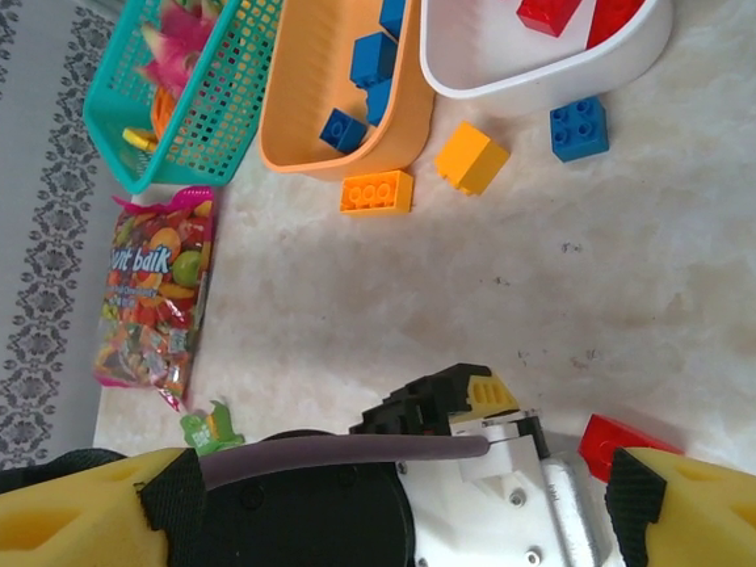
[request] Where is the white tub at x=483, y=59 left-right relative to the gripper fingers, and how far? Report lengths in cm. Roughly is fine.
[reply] Right by 6 centimeters.
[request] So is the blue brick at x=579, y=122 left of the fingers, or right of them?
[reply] Right.
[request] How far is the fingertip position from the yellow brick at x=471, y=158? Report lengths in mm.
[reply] 300 millimeters.
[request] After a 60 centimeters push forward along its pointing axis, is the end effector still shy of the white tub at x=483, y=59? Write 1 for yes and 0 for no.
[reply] 0
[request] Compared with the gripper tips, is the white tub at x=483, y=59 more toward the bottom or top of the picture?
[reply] Top.
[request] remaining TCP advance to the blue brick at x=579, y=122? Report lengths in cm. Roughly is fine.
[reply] 27 centimeters.
